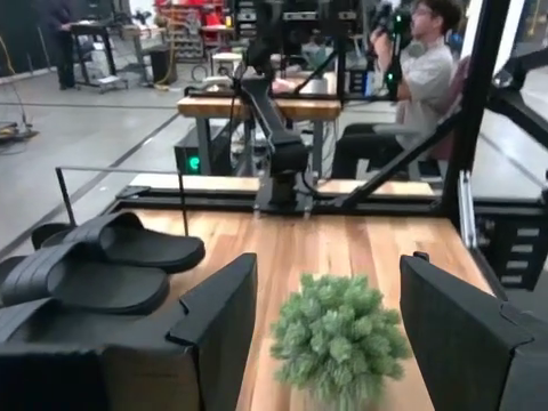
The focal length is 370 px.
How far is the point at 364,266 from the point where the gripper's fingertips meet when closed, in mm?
574

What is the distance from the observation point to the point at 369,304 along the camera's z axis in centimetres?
39.6

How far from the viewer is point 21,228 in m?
2.507

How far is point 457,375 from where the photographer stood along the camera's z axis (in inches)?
2.76

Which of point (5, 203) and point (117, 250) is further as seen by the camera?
point (5, 203)

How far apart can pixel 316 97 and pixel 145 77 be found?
193.12 inches

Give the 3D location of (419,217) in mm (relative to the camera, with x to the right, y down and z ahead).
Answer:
(324, 27, 801)

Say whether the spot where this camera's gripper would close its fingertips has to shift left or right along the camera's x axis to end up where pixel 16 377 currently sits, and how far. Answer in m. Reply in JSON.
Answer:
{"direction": "left", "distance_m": 0.042}

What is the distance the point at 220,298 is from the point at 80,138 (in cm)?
456.1

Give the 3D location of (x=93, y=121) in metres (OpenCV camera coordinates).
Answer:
(-2.173, -1.012, 4.616)

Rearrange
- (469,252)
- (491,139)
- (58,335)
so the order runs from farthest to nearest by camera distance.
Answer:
1. (491,139)
2. (469,252)
3. (58,335)

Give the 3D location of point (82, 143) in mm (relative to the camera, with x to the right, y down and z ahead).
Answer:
(-1961, -640, 3945)

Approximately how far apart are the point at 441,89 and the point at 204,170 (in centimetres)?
130.7

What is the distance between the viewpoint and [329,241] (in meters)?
0.731

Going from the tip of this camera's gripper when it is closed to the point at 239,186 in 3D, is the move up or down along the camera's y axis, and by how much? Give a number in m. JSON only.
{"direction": "up", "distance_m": 0.068}

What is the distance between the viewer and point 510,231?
30.57 inches

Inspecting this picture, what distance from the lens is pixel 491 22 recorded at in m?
0.603

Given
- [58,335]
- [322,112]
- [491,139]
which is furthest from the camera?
[491,139]

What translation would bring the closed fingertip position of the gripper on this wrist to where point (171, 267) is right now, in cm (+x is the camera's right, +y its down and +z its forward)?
(-16.6, 7.1, 44.3)

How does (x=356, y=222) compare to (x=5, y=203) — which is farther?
(x=5, y=203)

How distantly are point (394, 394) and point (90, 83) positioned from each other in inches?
253.10

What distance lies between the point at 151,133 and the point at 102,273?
3.957 m

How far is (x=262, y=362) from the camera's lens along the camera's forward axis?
485 millimetres

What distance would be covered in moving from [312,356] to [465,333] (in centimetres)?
32.8

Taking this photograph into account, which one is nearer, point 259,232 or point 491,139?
point 259,232

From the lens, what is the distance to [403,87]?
1.807 m

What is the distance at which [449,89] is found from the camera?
72.29 inches
